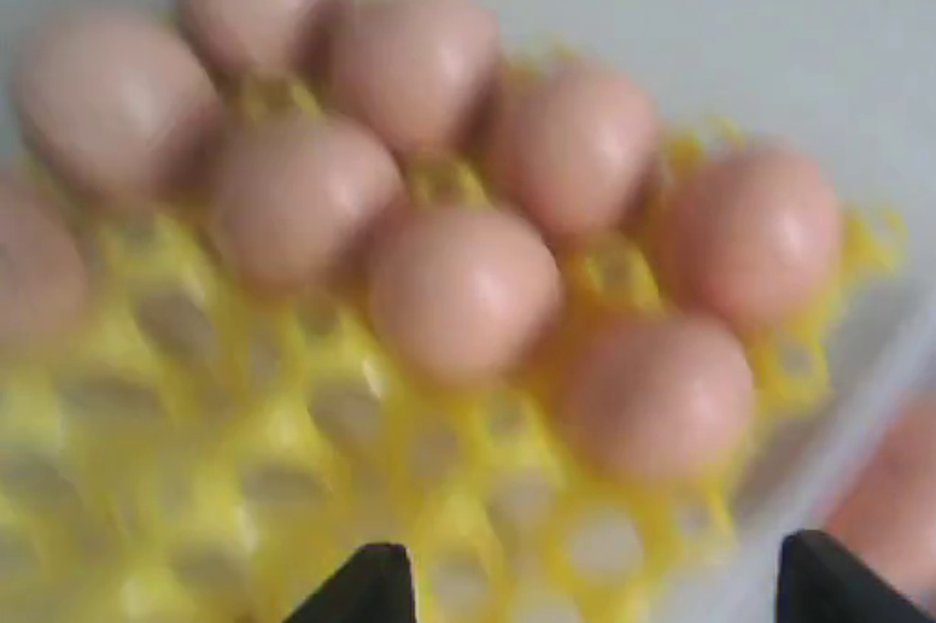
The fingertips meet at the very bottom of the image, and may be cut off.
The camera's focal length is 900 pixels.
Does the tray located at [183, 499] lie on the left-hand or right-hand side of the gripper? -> Left.
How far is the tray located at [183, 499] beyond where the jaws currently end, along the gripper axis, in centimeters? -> 6.4 centimeters.
